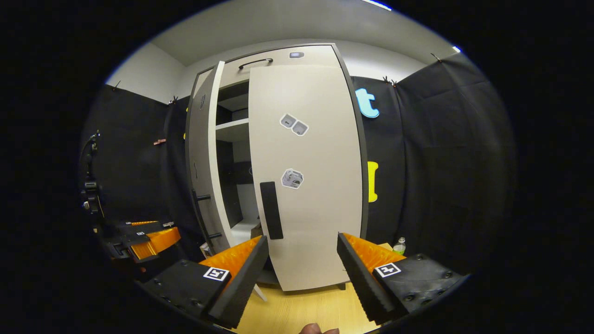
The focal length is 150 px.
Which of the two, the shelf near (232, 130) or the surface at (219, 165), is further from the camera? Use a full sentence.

Of the shelf near (232, 130) and the surface at (219, 165), the one with the larger depth is the surface at (219, 165).

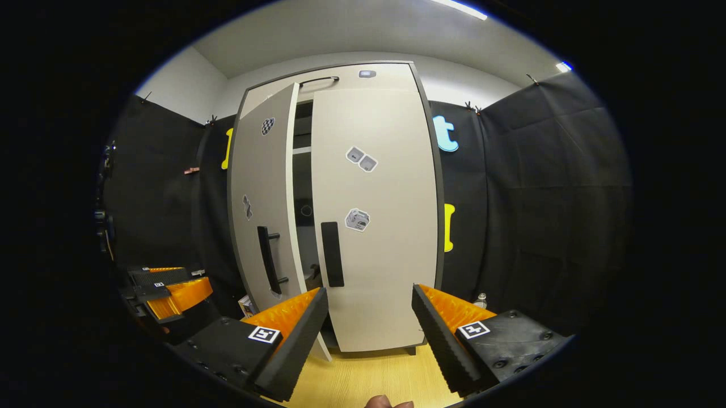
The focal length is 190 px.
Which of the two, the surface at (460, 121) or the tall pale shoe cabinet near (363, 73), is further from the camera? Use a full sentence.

Of the surface at (460, 121) and the tall pale shoe cabinet near (363, 73), the one with the larger depth is the surface at (460, 121).

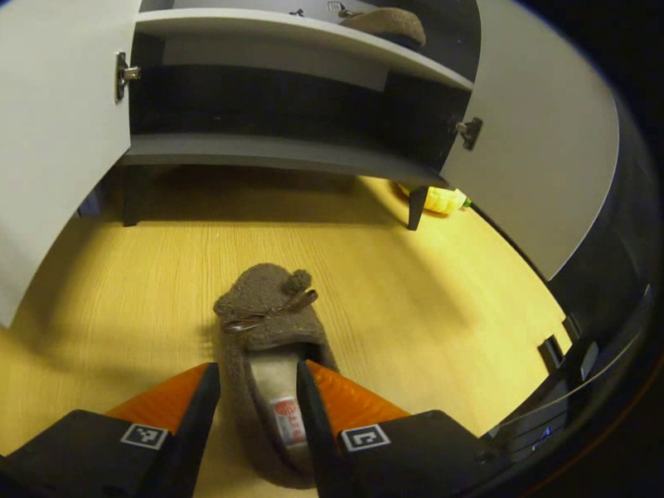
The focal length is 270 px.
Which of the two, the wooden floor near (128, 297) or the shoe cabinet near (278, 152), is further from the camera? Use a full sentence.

Of the wooden floor near (128, 297) and the shoe cabinet near (278, 152), the one with the larger depth is the shoe cabinet.

